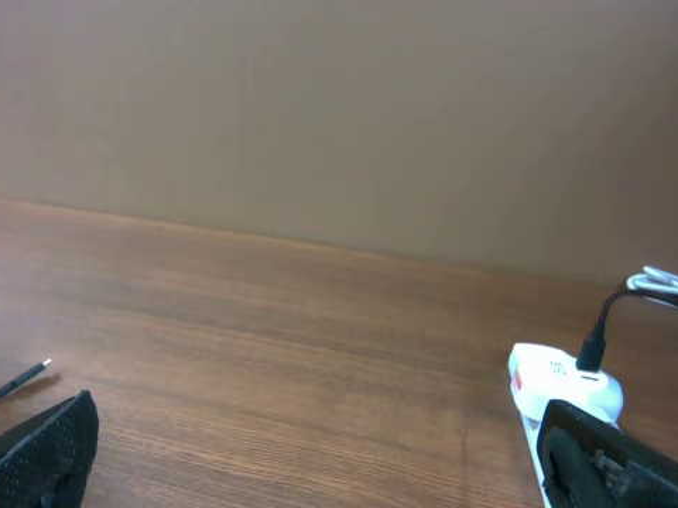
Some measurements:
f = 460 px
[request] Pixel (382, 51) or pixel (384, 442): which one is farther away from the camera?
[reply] Checking pixel (382, 51) against pixel (384, 442), the farther from the camera turns out to be pixel (382, 51).
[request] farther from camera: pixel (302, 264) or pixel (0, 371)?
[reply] Comparing pixel (0, 371) and pixel (302, 264), the more distant object is pixel (302, 264).
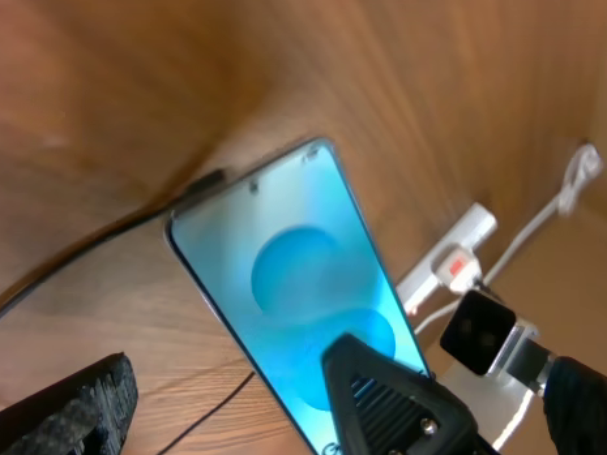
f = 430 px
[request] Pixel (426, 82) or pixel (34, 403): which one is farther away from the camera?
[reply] Checking pixel (426, 82) against pixel (34, 403), the farther from the camera turns out to be pixel (426, 82).
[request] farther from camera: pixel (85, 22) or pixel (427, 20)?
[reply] Comparing pixel (427, 20) and pixel (85, 22), the more distant object is pixel (427, 20).
